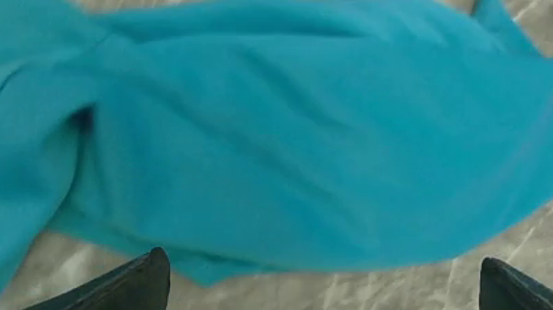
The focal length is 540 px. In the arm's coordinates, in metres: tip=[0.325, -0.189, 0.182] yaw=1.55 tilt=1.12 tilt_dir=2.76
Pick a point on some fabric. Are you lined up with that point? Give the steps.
Fabric: at (250, 135)
Going straight down, the gripper lands at: (147, 265)
Error right in the picture ≈ 0.046 m
Error up in the picture ≈ 0.072 m
Picture right, in the arm's axes = (cos(yaw), sin(yaw)) = (cos(1.55), sin(1.55)) = (0.021, 1.000)
Picture up, in the arm's axes = (-sin(yaw), cos(yaw)) = (-1.000, 0.021)
Move = error right · picture right + error up · picture up = 0.046 · (0.021, 1.000) + 0.072 · (-1.000, 0.021) = (-0.071, 0.048) m
Target = tip + move = (0.325, -0.189) + (-0.071, 0.048) = (0.254, -0.141) m
Distance to move = √((-0.071)² + 0.048²) = 0.086 m
Lined up (within 0.02 m)? 0.086 ≥ 0.02, so no
